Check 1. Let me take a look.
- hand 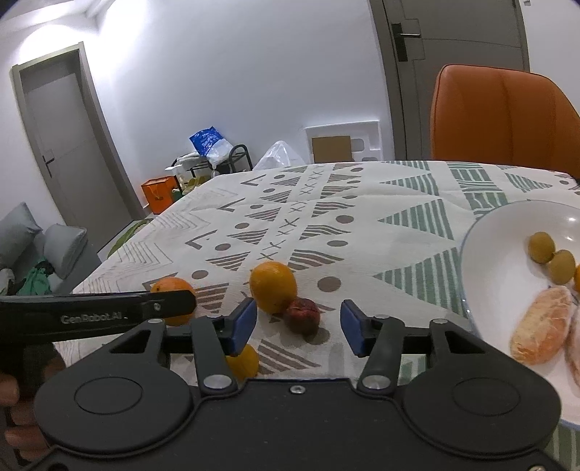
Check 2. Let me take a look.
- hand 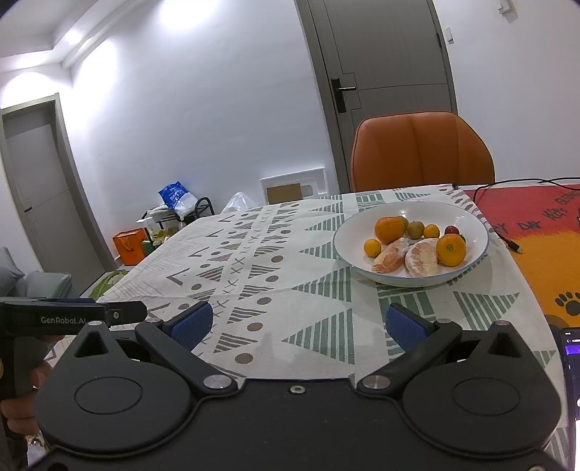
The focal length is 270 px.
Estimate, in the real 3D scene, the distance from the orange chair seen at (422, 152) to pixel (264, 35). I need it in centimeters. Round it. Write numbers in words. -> one hundred forty centimetres
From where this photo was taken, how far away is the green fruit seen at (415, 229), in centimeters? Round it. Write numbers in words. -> thirty-six centimetres
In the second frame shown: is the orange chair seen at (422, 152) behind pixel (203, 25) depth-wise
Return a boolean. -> false
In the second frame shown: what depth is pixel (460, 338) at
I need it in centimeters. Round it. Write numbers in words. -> eight centimetres
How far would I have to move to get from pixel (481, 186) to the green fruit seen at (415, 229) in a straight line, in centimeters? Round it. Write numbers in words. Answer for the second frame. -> twenty-seven centimetres
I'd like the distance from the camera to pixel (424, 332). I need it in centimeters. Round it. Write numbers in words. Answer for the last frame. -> nine centimetres
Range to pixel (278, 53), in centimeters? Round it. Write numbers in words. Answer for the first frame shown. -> one hundred thirty-six centimetres
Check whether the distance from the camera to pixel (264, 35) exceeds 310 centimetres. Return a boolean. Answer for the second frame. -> false
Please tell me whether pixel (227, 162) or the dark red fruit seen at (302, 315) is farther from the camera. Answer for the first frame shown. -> pixel (227, 162)
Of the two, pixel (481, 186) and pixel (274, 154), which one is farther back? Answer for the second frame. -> pixel (274, 154)
